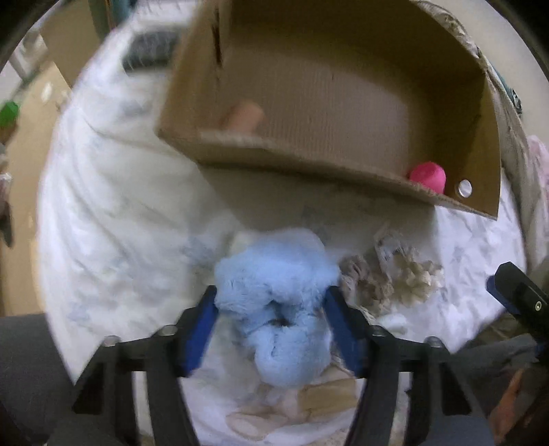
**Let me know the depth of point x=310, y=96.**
6.3 inches.

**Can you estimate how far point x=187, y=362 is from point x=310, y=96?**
8.1 inches.

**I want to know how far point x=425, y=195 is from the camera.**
4.0 inches.

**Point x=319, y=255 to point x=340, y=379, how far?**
4.6 inches.

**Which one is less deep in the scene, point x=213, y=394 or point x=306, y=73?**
Point x=213, y=394.

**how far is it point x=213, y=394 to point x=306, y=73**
11.1 inches.

